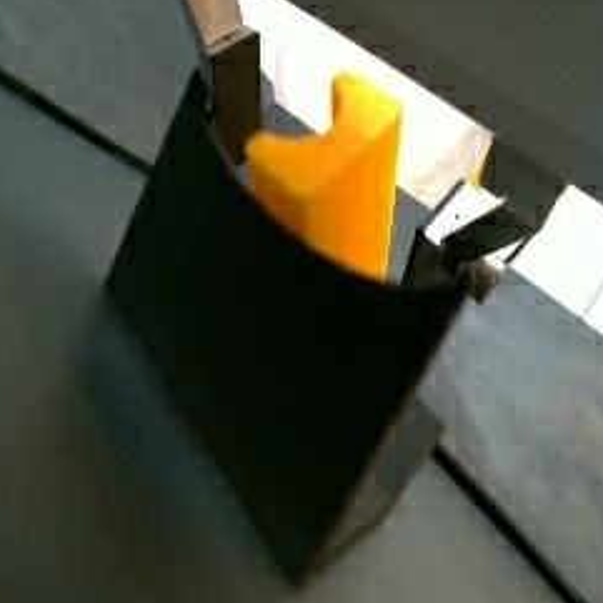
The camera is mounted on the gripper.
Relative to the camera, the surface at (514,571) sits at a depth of 22.5 centimetres.
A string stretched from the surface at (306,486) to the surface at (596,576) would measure 25.9 centimetres.
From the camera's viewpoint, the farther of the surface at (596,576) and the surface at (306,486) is the surface at (596,576).
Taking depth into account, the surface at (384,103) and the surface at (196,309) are 8.1 centimetres apart.
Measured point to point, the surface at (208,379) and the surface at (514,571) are 20.5 centimetres apart.
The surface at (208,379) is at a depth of 12.7 centimetres.
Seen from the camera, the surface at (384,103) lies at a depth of 13.0 centimetres.
